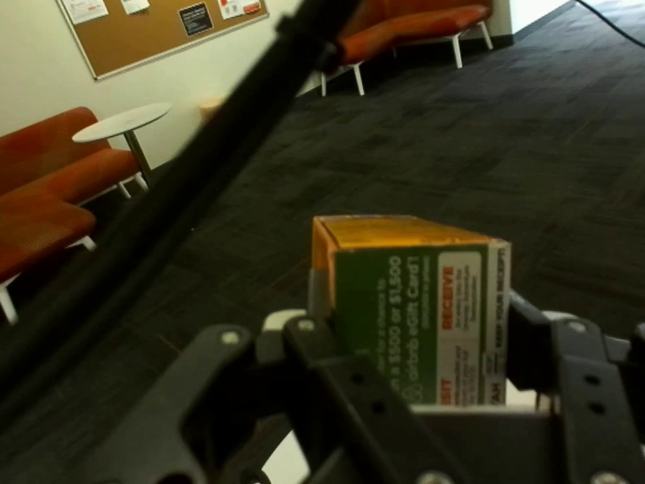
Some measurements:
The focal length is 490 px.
Prompt: So how far away from us is the point at (545,80) in this picture?
Response: ~3.82 m

Prompt: For my depth test, please say which of the point at (481,181) and the point at (592,233) is the farther object.
Response: the point at (481,181)

Prompt: Tell me the distance between the camera and the point at (408,298).
Response: ~0.14 m

Prompt: Ranking the point at (590,23) and the point at (637,296) by distance from the camera, which comes out farther?
Response: the point at (590,23)

Prompt: Depth to the point at (582,269), please.
Response: ~1.87 m

